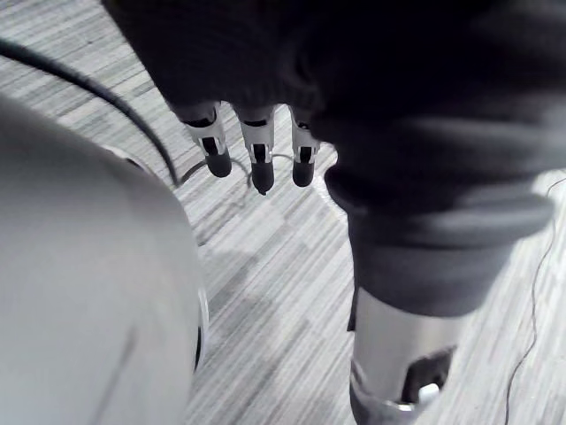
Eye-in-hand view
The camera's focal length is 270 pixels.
From the camera, how far is the spot at pixel x=266, y=267? Answer in a sentence.
Answer:
As far as I can tell, the spot at pixel x=266, y=267 is 23.1 inches from the camera.
From the camera, how far is the spot at pixel x=29, y=211? Answer in a sentence.
Answer:
As far as I can tell, the spot at pixel x=29, y=211 is 5.2 inches from the camera.
From the camera, how far is the spot at pixel x=424, y=302? Answer in a sentence.
Answer:
As far as I can tell, the spot at pixel x=424, y=302 is 2.9 inches from the camera.
From the camera, how far is the spot at pixel x=497, y=300? Answer in a sentence.
Answer:
As far as I can tell, the spot at pixel x=497, y=300 is 36.3 inches from the camera.
From the camera, how far is the spot at pixel x=475, y=397? Answer in a sentence.
Answer:
As far as I can tell, the spot at pixel x=475, y=397 is 32.4 inches from the camera.
From the camera, how far is the spot at pixel x=260, y=399? Answer in a sentence.
Answer:
As far as I can tell, the spot at pixel x=260, y=399 is 21.6 inches from the camera.
